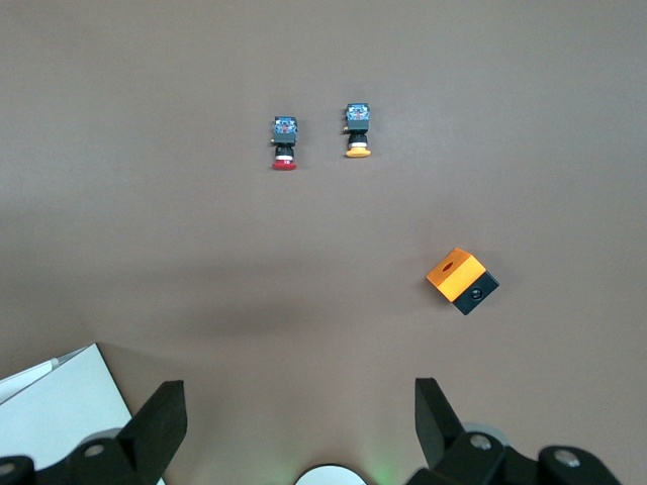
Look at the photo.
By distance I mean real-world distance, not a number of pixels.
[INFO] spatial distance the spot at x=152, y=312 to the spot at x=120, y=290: 0.066 m.
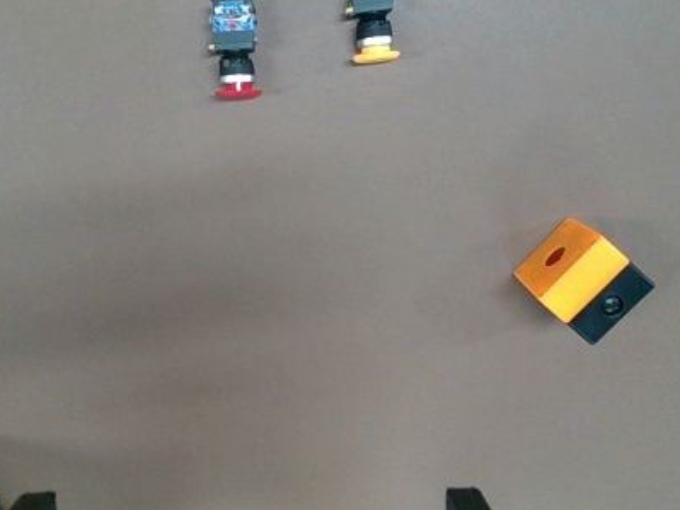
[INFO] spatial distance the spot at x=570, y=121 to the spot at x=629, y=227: 0.114 m.
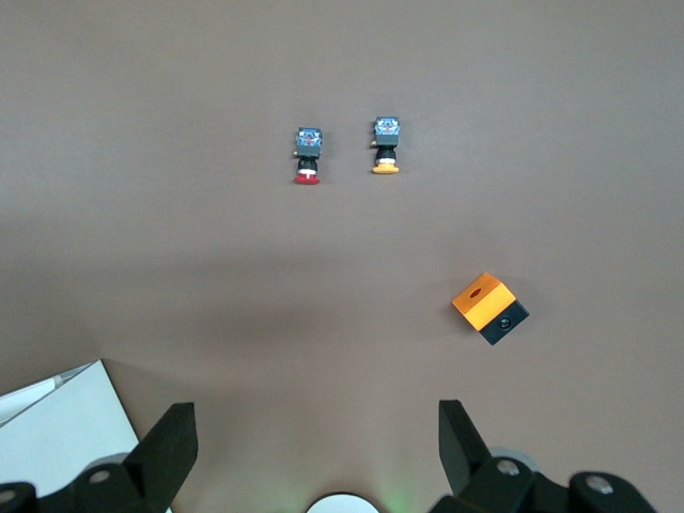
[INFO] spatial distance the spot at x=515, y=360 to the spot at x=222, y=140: 0.586 m.
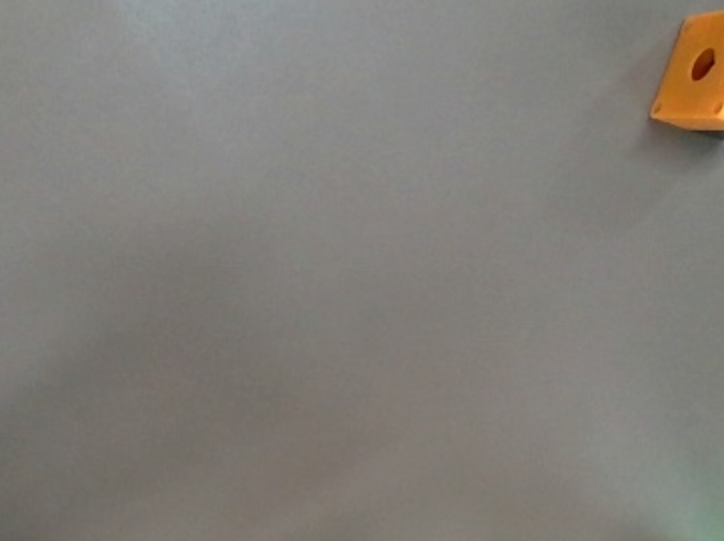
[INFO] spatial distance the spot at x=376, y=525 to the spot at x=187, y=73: 0.370 m.
